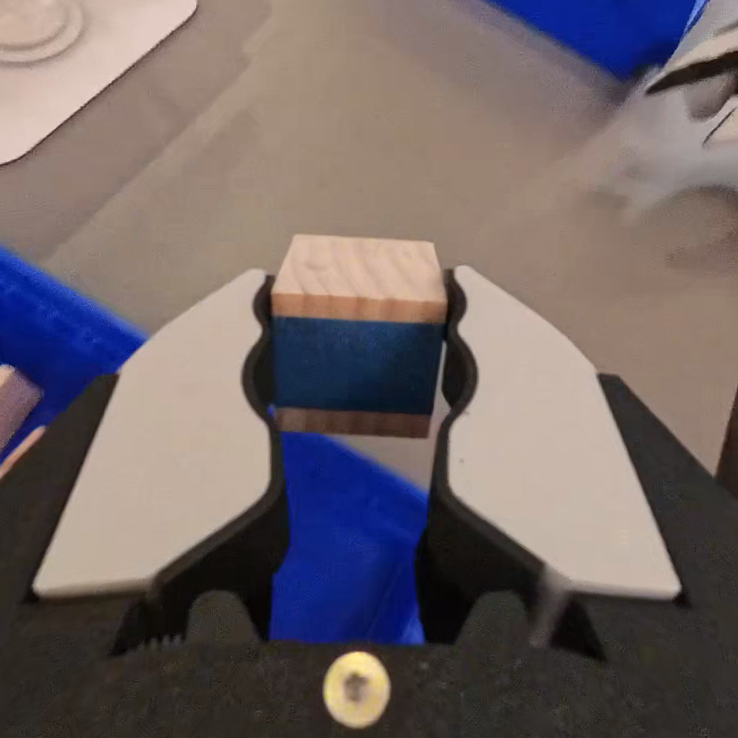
[request] need distance the white stand at (1, 61) to point (469, 53)
Use m. Format: JSON
[reply] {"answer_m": 0.36}
[request] How far is it from point (155, 82) over to the wooden cube at (355, 339) in m? Format: JSON
[reply] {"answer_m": 0.37}
[request] Is the wooden cube at (355, 339) more in the foreground than the white stand at (1, 61)? Format: JSON
[reply] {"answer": true}
